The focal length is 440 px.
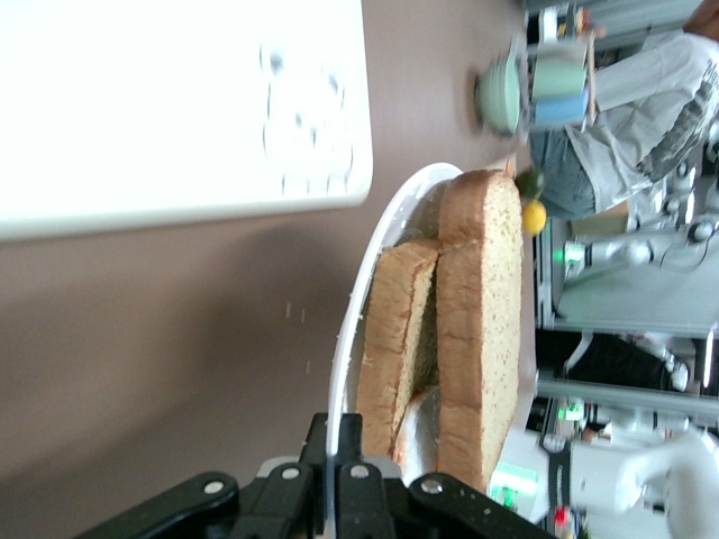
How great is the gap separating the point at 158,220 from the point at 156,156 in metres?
0.030

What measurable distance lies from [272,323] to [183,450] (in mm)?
89

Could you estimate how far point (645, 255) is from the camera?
2318 mm

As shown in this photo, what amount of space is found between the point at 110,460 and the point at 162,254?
0.093 metres

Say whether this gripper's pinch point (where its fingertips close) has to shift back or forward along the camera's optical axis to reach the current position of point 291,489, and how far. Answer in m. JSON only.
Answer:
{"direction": "back", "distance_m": 0.054}

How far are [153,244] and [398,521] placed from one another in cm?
16.2

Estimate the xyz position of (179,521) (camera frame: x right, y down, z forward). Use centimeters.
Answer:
(-4.1, 5.6, 9.7)

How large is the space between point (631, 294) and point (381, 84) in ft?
7.397

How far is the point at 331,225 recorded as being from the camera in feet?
1.107

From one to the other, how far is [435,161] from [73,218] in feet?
1.462

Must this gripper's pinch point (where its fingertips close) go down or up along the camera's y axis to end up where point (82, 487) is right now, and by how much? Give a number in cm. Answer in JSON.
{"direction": "down", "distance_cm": 2.4}

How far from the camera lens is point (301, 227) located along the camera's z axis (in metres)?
0.304

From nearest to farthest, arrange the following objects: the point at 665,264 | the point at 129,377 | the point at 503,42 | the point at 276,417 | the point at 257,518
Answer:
the point at 257,518 < the point at 129,377 < the point at 276,417 < the point at 503,42 < the point at 665,264

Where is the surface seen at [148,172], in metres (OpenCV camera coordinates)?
(-0.098, -0.047, 0.198)

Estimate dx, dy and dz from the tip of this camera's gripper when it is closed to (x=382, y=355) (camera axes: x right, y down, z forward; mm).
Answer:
(18, -31, 6)

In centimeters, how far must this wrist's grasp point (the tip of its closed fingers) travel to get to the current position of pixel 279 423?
13.0

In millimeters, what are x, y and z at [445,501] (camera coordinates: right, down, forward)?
(20, 54, 103)

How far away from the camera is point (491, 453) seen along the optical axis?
18.7cm

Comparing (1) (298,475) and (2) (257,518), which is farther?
(1) (298,475)

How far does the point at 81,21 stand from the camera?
6.83 inches

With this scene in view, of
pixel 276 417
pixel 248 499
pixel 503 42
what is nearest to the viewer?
pixel 248 499

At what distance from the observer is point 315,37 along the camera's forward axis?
1.023 ft

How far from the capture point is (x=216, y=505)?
104 millimetres

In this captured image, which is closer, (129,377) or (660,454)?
(129,377)

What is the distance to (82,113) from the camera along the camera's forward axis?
174mm

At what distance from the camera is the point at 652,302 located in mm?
2075

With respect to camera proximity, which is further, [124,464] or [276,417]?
[276,417]
